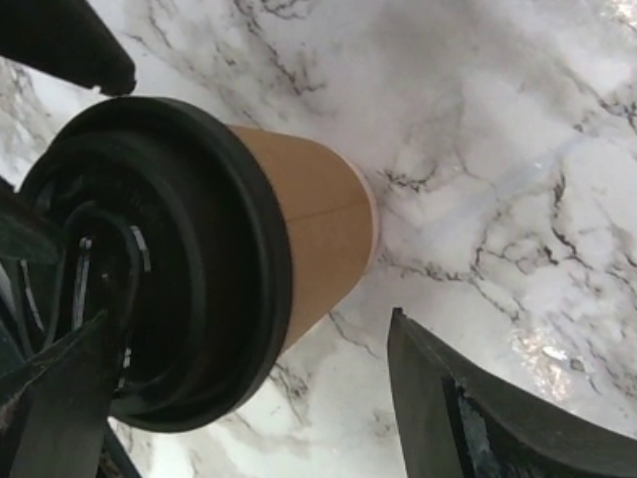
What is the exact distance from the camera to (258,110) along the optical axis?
0.827 feet

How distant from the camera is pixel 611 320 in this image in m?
0.206

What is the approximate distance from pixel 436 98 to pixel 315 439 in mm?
146

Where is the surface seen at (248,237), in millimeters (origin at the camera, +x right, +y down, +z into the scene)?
(-16, 0, 144)

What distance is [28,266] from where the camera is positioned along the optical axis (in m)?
0.158

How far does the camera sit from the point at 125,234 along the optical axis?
0.141 meters

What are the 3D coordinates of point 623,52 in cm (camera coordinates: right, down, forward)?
(8.9, -5.5, 19.3)

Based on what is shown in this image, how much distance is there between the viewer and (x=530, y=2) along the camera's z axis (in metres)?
0.202

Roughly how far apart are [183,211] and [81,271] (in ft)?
0.108

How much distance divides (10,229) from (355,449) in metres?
0.172

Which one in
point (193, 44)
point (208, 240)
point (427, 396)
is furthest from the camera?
point (193, 44)

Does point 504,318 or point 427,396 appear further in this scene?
point 504,318

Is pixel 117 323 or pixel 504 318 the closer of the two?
pixel 117 323

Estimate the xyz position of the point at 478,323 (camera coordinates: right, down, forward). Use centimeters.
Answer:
(5.6, 3.0, 22.6)

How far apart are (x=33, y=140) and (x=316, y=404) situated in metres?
0.193

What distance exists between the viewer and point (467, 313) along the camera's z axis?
0.745 feet

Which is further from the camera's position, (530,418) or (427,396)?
(427,396)

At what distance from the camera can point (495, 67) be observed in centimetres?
21.0

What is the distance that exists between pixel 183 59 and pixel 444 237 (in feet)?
0.429

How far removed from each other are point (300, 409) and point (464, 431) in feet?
0.602

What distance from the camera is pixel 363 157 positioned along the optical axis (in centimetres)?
23.5

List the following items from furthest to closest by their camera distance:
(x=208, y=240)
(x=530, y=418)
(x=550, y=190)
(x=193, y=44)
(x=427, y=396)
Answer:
(x=193, y=44) → (x=550, y=190) → (x=208, y=240) → (x=427, y=396) → (x=530, y=418)

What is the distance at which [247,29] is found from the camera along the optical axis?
0.248 m
